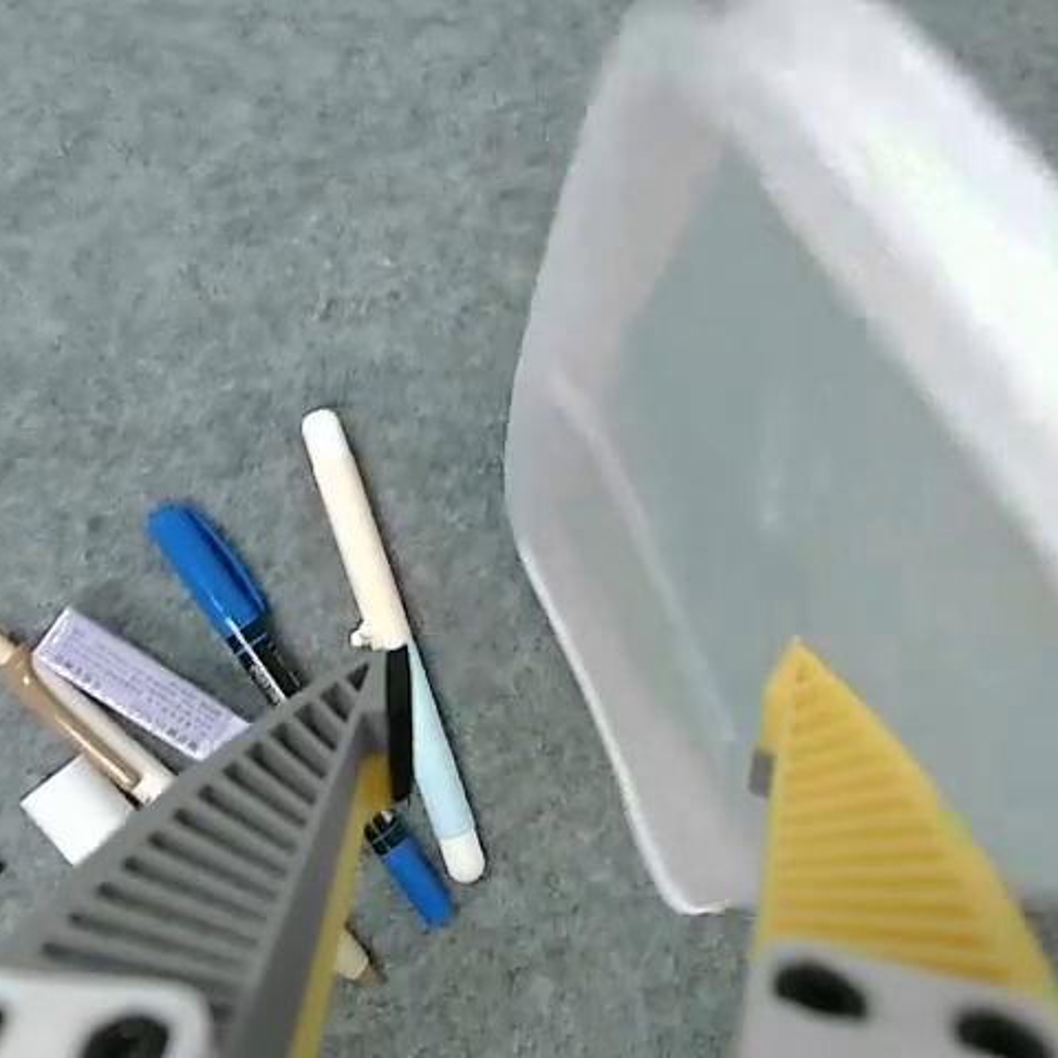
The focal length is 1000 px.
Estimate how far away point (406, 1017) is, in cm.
28.3
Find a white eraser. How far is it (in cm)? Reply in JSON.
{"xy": [78, 810], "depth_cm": 25.6}
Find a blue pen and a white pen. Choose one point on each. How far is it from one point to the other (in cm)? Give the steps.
Blue pen: at (201, 556), depth: about 27.4 cm
White pen: at (382, 629), depth: about 28.5 cm
Offset in the image plane: about 5.3 cm
Depth offset = 28.5 - 27.4 = 1.1 cm
Straight-line distance = sqrt(offset in the image plane^2 + depth offset^2) = sqrt(5.3^2 + 1.1^2) = 5.4 cm
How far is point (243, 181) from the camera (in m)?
0.298
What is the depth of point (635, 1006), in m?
0.298
